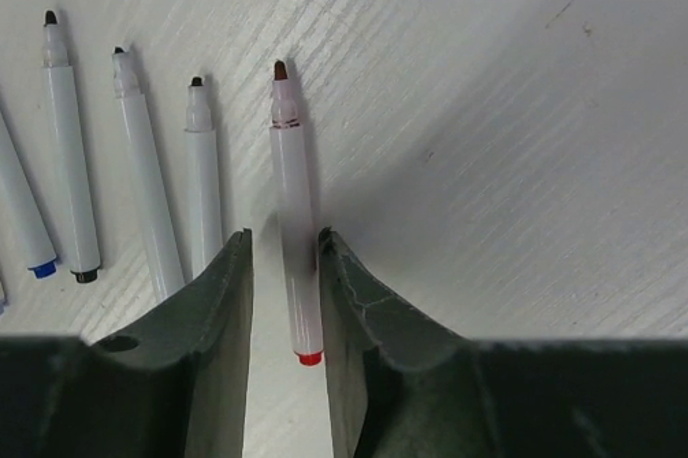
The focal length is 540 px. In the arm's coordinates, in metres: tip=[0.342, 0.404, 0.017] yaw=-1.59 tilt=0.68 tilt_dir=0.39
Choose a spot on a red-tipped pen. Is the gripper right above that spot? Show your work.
Red-tipped pen: pixel (292, 178)
Where the gripper would land: (289, 235)
Error right in the picture ~ 0.001 m
Error up in the picture ~ 0.017 m
Picture right, in the arm's axes = (cos(yaw), sin(yaw)) = (cos(-1.59), sin(-1.59)) = (-0.019, -1.000)
Picture up, in the arm's axes = (-sin(yaw), cos(yaw)) = (1.000, -0.019)
Move = error right * picture right + error up * picture up = 0.001 * (-0.019, -1.000) + 0.017 * (1.000, -0.019) = (0.017, -0.001) m
Goal = tip + move = (0.342, 0.404) + (0.017, -0.001) = (0.359, 0.403) m
Distance to move = sqrt(0.017**2 + (-0.001)**2) = 0.017 m
Lined up (within 0.02 m)? 0.017 < 0.02, so yes
